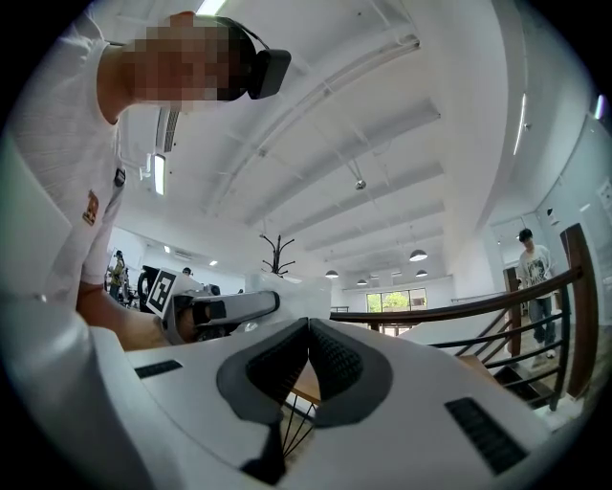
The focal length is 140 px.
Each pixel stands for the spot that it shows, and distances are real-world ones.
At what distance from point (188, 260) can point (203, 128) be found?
190.02 inches

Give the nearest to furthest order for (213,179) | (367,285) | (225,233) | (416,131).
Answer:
(416,131)
(213,179)
(225,233)
(367,285)

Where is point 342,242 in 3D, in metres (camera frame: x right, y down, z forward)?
(1.552, -0.076, 6.175)

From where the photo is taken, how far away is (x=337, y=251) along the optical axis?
684.6 centimetres

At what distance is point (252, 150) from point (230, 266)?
4.349 m

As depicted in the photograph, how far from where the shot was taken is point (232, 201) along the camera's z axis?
4.031m

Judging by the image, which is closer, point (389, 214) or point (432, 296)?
point (389, 214)

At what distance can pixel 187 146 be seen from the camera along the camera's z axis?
2293 mm

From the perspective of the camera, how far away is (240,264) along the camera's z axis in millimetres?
5450

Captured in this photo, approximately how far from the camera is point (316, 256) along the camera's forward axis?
7102 mm

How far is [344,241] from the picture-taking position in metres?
6.058

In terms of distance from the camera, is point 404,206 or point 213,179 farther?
point 404,206

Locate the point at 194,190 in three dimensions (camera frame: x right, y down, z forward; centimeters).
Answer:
(-326.2, -155.2, 344.7)

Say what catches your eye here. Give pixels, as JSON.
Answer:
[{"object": "stair railing", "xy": [459, 308]}]

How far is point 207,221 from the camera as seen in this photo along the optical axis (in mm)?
4544

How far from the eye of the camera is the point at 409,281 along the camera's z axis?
248.92 inches

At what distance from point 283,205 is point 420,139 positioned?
157.44 inches

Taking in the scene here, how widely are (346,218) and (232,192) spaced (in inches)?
148.52
